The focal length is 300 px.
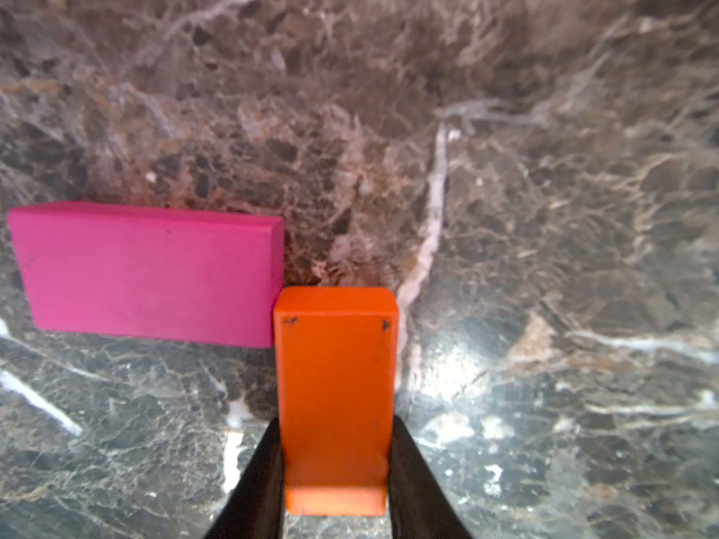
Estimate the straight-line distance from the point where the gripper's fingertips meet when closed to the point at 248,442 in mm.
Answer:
30

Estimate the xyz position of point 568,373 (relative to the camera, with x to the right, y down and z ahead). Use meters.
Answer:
(0.060, 0.028, 0.095)

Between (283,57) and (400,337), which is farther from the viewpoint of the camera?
(400,337)

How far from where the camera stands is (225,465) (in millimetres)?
103

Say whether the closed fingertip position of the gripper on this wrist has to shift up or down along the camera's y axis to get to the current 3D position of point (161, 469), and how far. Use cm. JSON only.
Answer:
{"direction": "down", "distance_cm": 1.8}

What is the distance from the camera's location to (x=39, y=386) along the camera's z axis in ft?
0.300

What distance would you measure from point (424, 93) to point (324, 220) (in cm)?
3.7

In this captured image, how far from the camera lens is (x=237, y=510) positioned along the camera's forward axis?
0.061 m

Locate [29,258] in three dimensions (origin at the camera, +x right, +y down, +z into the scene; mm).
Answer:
(-77, -2, 64)

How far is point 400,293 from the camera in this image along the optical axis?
0.085 metres

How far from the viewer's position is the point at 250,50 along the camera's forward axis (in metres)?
0.066

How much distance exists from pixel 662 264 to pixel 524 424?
56 mm

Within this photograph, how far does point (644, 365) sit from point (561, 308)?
0.031m

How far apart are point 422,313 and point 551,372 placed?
0.042 metres

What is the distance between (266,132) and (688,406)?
141 mm

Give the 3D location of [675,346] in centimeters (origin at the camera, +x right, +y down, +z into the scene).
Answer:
(8.8, 2.0, 9.3)

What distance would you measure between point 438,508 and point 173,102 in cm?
10.3

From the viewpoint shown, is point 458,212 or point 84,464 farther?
point 84,464

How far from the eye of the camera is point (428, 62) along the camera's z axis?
6.9 cm

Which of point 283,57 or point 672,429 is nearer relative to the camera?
point 283,57

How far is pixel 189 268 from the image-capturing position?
0.066m

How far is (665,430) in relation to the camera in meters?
0.102

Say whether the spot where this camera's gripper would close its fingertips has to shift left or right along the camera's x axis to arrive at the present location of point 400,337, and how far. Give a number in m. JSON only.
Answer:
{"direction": "right", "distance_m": 0.020}

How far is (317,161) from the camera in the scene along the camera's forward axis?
7.4 centimetres

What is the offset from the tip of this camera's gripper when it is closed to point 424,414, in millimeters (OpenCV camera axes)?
(28, -6, 2)
